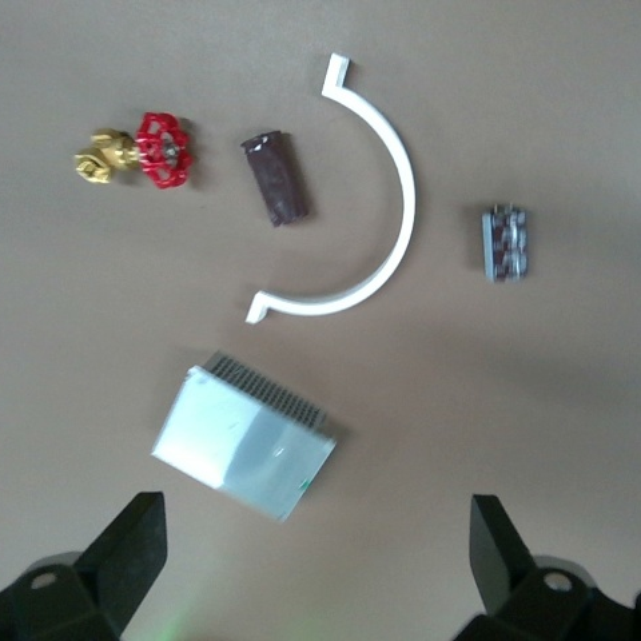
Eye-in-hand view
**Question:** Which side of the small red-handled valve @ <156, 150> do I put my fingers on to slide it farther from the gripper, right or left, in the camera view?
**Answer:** right

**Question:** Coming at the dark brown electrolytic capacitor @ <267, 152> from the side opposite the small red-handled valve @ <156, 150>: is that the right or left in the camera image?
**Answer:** right

